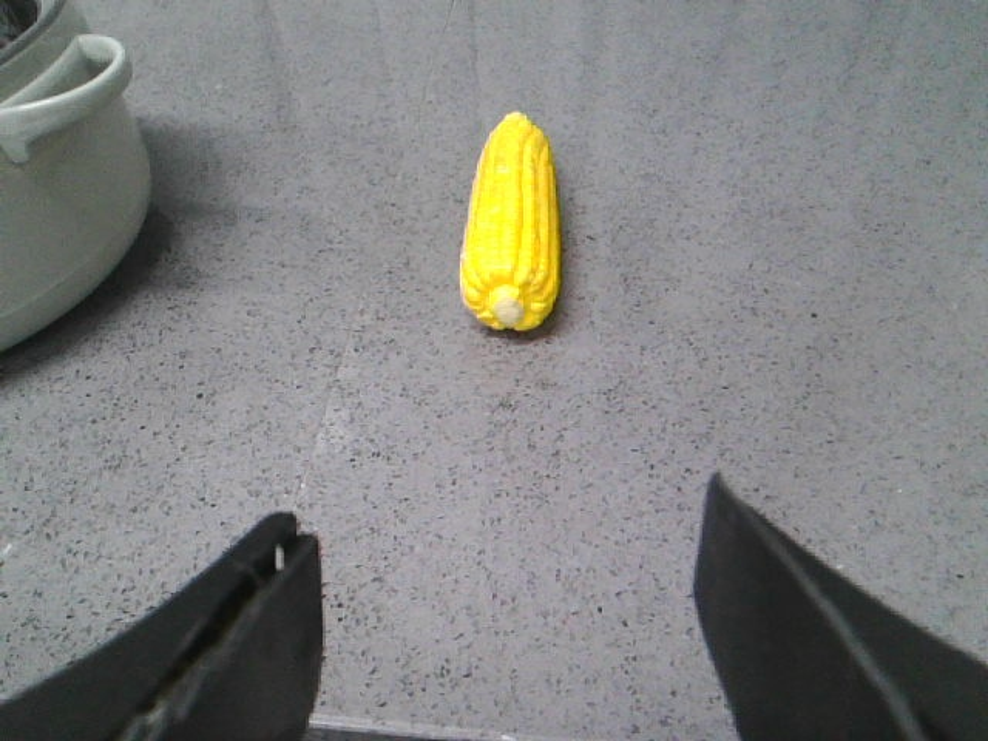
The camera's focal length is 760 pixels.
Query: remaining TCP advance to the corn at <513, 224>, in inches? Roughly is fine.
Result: About 11 inches, forward only.
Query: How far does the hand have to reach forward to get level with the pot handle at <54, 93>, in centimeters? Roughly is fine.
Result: Roughly 25 centimeters.
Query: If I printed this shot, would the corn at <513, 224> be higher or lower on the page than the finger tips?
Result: The corn at <513, 224> is higher in the shot.
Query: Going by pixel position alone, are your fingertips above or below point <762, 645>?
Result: The fingertips appear above point <762, 645> in the camera image.
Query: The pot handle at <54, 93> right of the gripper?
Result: Nope
